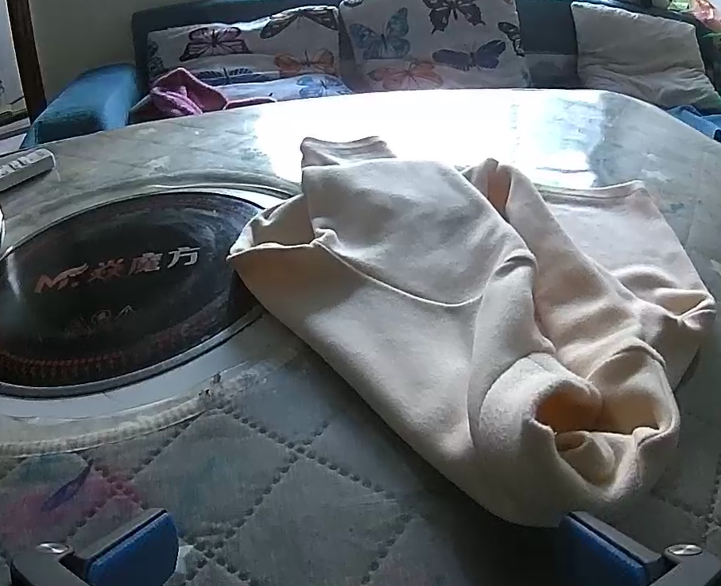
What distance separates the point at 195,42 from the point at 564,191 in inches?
63.03

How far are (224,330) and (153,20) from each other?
5.970 feet

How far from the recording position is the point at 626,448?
15.4cm

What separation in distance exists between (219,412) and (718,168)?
0.52 meters

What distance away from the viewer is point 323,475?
20.6 centimetres

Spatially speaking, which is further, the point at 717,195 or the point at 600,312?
the point at 717,195

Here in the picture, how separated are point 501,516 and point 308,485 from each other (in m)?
0.07

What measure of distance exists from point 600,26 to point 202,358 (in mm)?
2189

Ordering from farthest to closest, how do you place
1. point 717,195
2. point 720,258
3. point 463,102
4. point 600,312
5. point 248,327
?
point 463,102 → point 717,195 → point 720,258 → point 248,327 → point 600,312

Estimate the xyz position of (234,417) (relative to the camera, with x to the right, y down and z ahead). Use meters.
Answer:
(-0.052, 0.051, 0.233)

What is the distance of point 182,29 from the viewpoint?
1.68 m

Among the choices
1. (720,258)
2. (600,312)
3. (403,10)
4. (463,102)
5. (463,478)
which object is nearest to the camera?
(463,478)

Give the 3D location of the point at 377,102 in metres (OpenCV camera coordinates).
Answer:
(0.019, -0.213, 0.627)

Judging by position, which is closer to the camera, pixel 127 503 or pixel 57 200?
pixel 127 503

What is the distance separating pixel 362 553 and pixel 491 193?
7.96 inches

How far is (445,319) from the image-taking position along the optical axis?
9.67 inches

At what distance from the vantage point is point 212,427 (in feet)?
0.75

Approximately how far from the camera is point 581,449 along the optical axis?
0.510 ft

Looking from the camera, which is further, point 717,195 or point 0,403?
point 717,195

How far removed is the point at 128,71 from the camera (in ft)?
5.37

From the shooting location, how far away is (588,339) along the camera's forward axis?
0.728 ft

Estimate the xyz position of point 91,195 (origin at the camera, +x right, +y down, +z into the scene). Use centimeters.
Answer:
(-22.6, -8.7, 45.4)

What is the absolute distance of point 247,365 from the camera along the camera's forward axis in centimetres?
26.0
